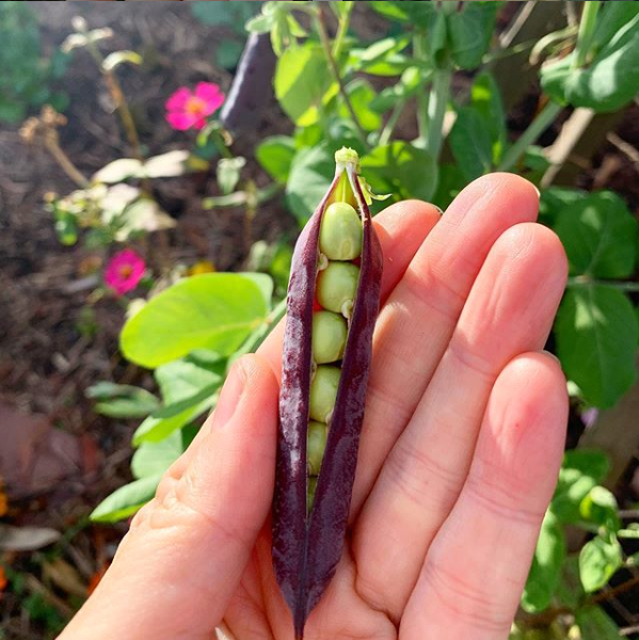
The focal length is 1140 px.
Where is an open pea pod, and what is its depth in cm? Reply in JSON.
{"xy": [323, 388], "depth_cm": 20.5}
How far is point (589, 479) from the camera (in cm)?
24.4
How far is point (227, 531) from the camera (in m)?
0.200
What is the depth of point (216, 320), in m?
0.248
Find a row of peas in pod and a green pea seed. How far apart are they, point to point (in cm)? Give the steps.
Row of peas in pod: at (330, 323), depth: about 20.5 cm
Green pea seed: at (340, 233), depth: about 20.2 cm
Difference in the image plane: about 1.6 cm
Depth difference = 20.5 - 20.2 = 0.3 cm
Distance = sqrt(difference in the image plane^2 + depth difference^2) = sqrt(1.6^2 + 0.3^2) = 1.6 cm
